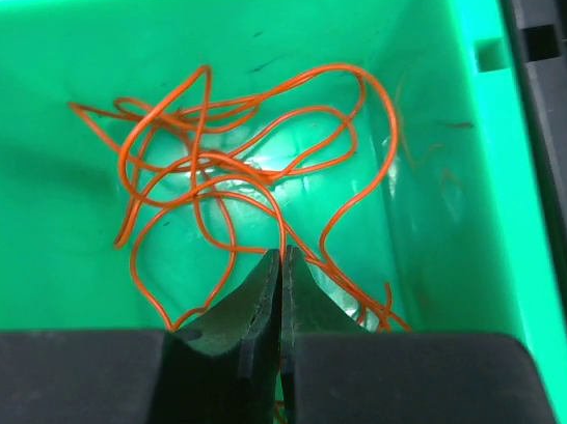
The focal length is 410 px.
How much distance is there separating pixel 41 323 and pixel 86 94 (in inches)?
2.50

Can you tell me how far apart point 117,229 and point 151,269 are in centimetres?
1.9

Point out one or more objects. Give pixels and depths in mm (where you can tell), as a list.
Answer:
- orange cables [199,175]
- green bin [27,232]: 105 mm

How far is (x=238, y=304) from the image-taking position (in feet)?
0.305

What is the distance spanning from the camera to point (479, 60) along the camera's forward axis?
0.272 feet

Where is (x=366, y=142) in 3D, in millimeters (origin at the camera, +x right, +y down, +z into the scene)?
(31, -26, 154)

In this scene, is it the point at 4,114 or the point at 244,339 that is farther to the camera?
the point at 4,114

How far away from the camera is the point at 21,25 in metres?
0.088

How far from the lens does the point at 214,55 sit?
0.372 ft

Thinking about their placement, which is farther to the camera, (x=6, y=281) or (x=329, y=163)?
(x=329, y=163)

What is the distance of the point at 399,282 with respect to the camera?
5.98 inches

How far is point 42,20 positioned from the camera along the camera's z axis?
88 mm

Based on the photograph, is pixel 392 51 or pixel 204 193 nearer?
pixel 392 51

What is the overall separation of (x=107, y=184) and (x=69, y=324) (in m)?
0.052

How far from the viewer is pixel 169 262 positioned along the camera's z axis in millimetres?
155

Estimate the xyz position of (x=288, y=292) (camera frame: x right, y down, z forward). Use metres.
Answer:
(0.001, 0.020, 0.100)

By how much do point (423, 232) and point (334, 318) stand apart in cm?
5.4

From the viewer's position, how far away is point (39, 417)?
0.101 feet
